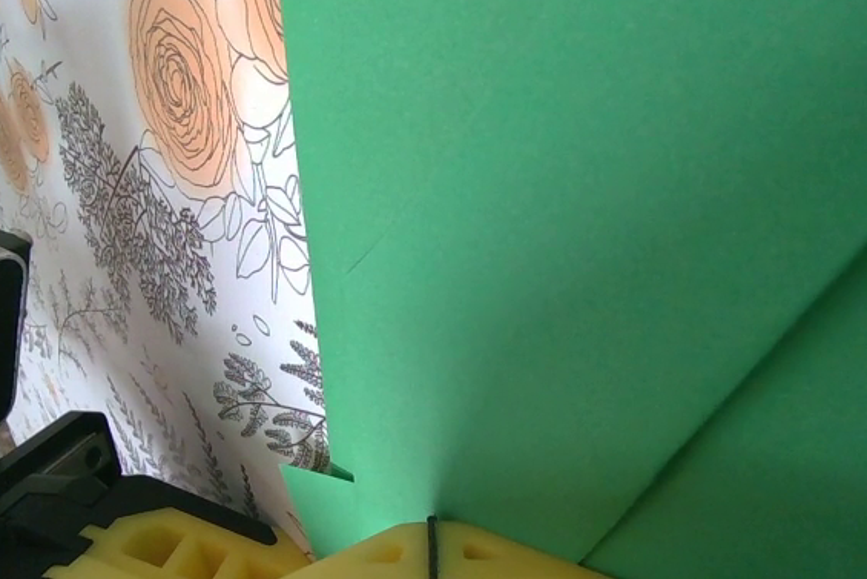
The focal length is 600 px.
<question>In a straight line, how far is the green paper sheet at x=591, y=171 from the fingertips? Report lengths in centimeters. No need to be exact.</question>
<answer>6</answer>
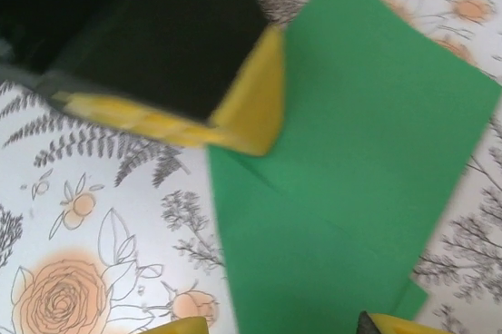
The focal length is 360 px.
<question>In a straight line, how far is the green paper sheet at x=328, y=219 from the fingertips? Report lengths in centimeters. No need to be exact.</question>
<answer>6</answer>
